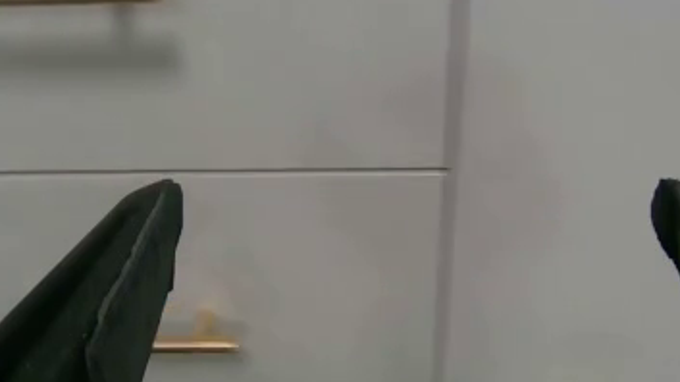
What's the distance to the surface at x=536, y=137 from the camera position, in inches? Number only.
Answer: 12.7
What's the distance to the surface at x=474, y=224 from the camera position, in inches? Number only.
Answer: 14.3
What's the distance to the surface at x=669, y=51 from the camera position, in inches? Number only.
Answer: 11.3
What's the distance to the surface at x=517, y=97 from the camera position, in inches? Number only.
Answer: 12.1
